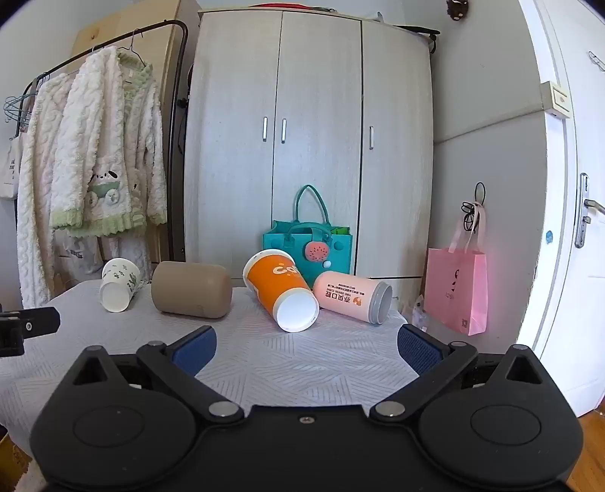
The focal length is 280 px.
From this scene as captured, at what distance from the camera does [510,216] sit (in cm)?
67.5

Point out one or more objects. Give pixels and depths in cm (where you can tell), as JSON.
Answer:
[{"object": "orange cup", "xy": [282, 290], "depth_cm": 36.1}, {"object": "white door", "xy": [578, 302]}, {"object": "pink cup", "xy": [350, 295], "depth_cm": 39.4}]

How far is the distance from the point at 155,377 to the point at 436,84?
1.47m

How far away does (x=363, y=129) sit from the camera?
104.6cm

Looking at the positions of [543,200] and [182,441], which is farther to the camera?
[543,200]

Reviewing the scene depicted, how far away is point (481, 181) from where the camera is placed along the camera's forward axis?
0.82m

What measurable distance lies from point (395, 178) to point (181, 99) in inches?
43.49

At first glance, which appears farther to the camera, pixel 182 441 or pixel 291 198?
pixel 291 198

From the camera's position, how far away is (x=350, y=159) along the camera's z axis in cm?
107.2

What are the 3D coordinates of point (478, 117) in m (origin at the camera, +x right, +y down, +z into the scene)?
(0.634, -0.538, 0.785)

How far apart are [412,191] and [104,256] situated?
1531 mm

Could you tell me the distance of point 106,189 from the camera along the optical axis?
672 mm

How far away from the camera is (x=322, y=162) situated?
106.1cm

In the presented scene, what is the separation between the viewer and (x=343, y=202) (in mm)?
1111

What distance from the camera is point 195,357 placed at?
0.10 meters

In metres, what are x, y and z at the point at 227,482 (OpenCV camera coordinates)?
(-0.013, 0.037, 0.036)

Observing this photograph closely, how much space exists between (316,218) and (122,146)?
2.514 feet

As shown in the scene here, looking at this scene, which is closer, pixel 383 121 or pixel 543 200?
pixel 543 200
